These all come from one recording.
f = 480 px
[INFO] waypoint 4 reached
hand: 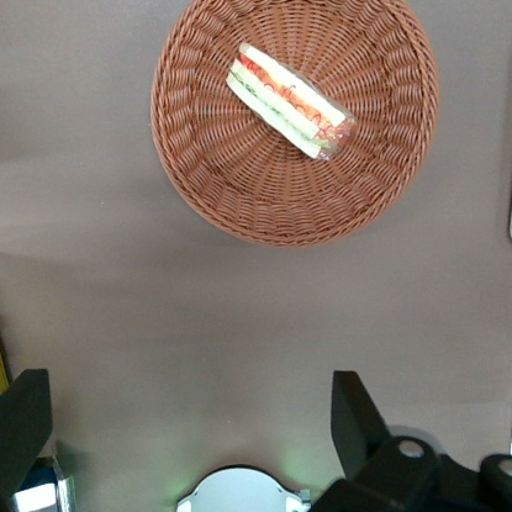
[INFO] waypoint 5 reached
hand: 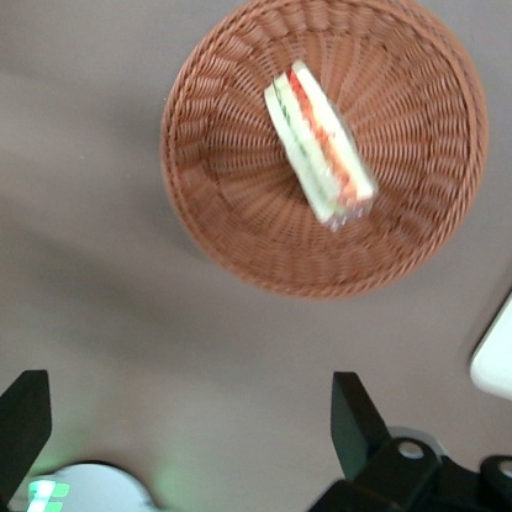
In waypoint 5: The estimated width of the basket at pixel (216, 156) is 290 mm.
